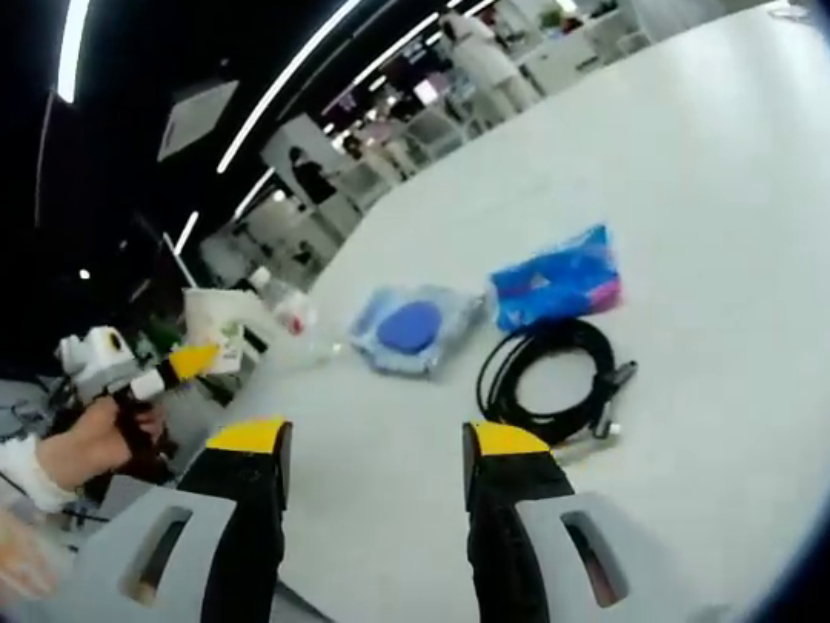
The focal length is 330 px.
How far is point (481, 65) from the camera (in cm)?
213.9
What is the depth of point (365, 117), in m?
3.583
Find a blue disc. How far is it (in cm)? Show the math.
Position in the image: (409, 329)
Edge pixels: (386, 346), (438, 310)
Apparent size = √((438 − 386)² + (346 − 310)²) = 63 px
Real size ≈ 7.9 cm
Depth = focal length × real size ÷ apparent size = 330 × 7.9 ÷ 63 = 41.4 cm
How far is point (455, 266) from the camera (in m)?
0.461
